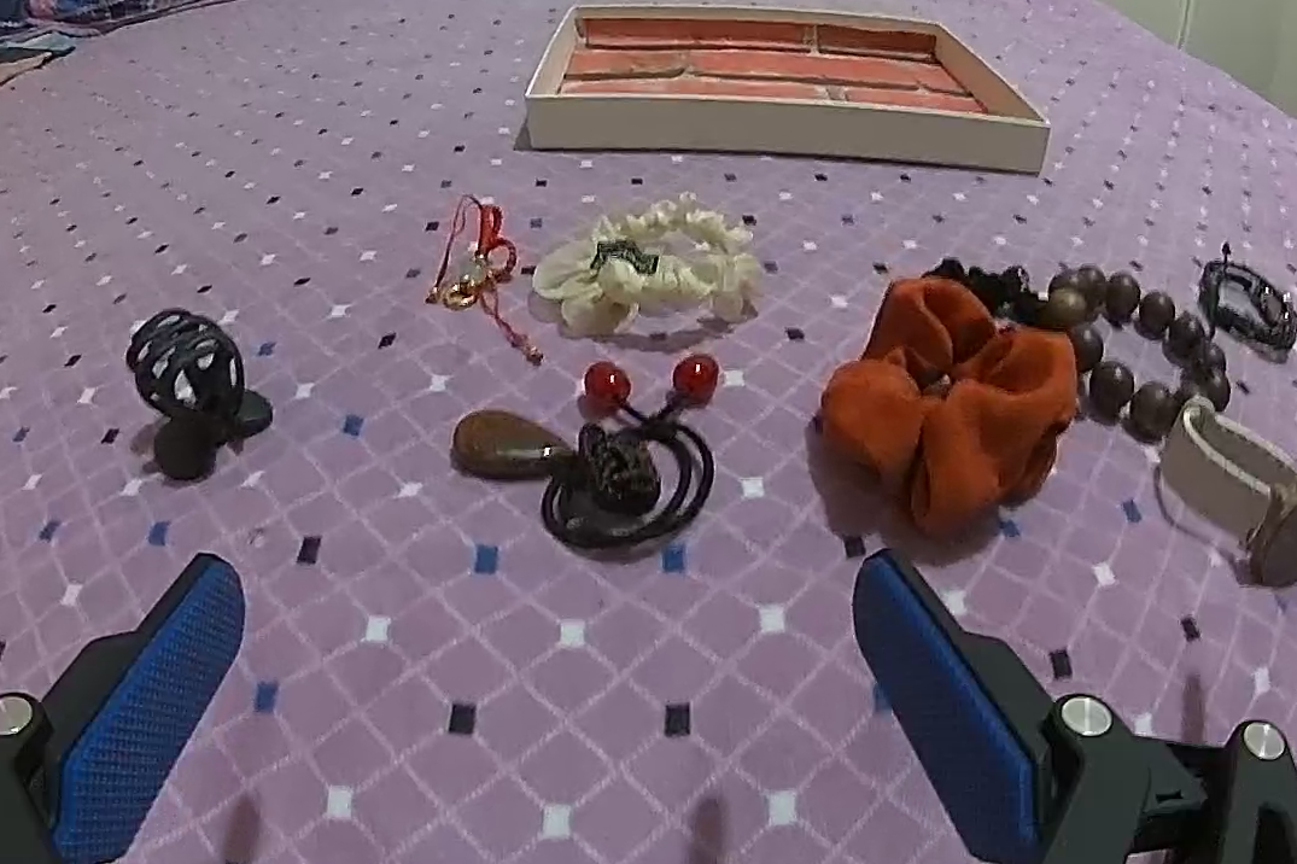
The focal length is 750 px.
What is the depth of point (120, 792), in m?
0.07
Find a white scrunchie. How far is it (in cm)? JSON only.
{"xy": [614, 282], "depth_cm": 27.3}
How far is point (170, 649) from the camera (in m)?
0.09
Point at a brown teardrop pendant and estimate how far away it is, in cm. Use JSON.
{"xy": [500, 445], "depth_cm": 23.5}
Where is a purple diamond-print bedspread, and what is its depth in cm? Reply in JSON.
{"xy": [520, 842], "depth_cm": 14.6}
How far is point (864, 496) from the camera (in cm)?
21.1
